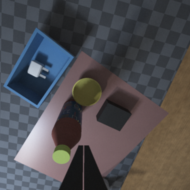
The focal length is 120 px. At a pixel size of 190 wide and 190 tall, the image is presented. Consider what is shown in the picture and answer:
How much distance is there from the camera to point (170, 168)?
1414mm

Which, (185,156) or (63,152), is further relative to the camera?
(185,156)

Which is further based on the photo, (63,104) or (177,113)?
(177,113)

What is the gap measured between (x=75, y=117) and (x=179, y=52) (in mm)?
343

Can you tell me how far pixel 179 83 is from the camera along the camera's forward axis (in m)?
1.095

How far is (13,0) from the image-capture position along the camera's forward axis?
0.913 ft

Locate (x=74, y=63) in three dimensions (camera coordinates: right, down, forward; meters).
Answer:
(-0.061, -0.092, 0.339)

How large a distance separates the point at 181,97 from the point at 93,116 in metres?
1.078

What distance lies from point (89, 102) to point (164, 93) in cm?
23.8

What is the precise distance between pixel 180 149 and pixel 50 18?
1.648m

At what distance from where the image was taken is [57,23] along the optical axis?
30.4cm

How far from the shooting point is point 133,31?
32.8cm

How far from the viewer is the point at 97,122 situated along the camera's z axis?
40.6 cm

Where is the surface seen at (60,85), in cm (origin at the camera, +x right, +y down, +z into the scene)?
(-10.7, -3.0, 35.5)

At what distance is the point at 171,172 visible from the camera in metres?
1.431

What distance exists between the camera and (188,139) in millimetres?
1300

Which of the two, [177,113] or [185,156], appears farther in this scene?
[185,156]
